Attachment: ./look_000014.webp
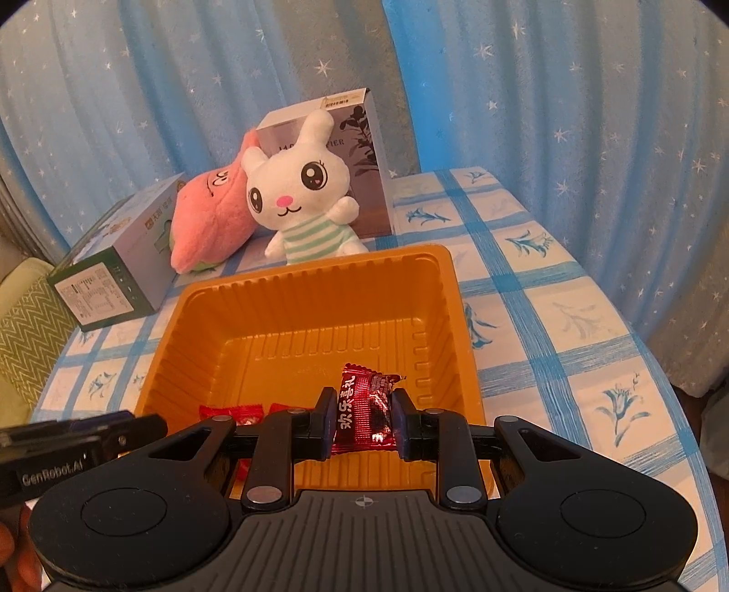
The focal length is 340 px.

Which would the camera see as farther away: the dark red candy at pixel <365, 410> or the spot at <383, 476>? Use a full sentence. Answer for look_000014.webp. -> Of the two, the dark red candy at pixel <365, 410> and the spot at <383, 476>, the farther is the spot at <383, 476>.
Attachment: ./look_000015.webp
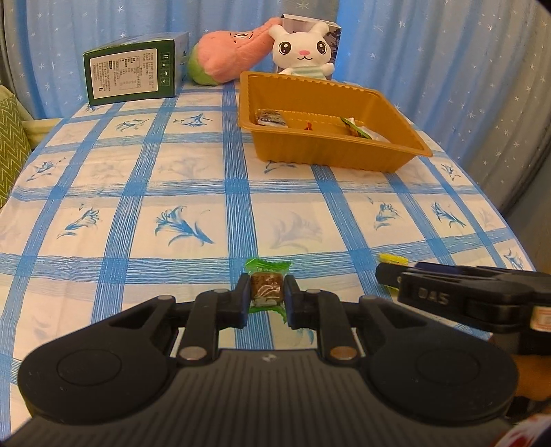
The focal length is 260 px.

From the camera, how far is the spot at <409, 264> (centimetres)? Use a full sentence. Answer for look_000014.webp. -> In camera coordinates, the spot at <409, 264> has a depth of 29.0 centimetres.
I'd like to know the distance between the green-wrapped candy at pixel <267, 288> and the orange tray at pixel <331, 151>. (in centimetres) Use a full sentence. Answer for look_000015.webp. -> distance from the green-wrapped candy at pixel <267, 288> to the orange tray at pixel <331, 151> is roughly 23.1 centimetres
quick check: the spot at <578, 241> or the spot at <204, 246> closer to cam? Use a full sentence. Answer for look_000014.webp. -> Between the spot at <578, 241> and the spot at <204, 246>, the lens is nearest to the spot at <204, 246>.
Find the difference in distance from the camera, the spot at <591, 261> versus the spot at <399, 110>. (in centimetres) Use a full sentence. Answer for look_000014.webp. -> From the camera, the spot at <591, 261> is more distant than the spot at <399, 110> by 8.9 centimetres.
